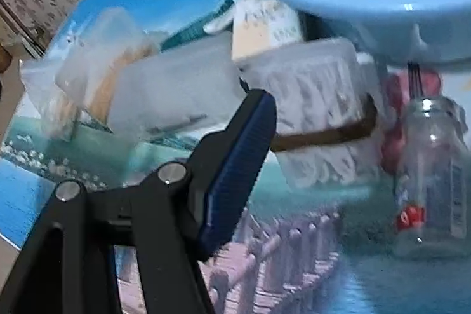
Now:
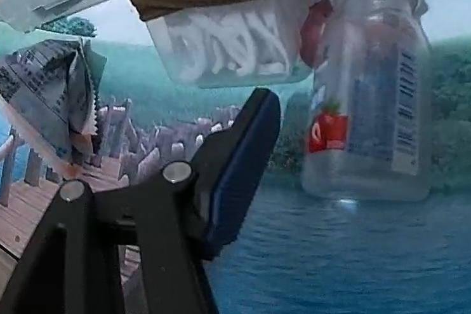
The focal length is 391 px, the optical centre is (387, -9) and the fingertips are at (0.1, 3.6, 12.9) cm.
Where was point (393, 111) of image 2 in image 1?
[450, 201]
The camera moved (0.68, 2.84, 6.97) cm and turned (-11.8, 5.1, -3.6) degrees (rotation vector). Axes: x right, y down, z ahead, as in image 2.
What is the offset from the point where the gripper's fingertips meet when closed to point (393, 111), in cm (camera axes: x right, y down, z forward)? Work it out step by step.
In image 1: (450, 201)
Lens distortion: too large to triangulate
Depth by eye ≈ 9.9 cm
Right of the camera = (x - centre x) · depth / focal length = (393 - 387) · 9.9 / 391 = 0.2 cm
Down from the camera = (y - centre y) · depth / focal length = (111 - (-9)) · 9.9 / 391 = 3.0 cm
From the fingertips = (right, down, depth) - fingertips = (0.2, 3.0, 9.9) - (0.1, 3.6, 12.9) = (0.1, -0.6, -3.0) cm
Would the fingertips close on that exact spot? maybe
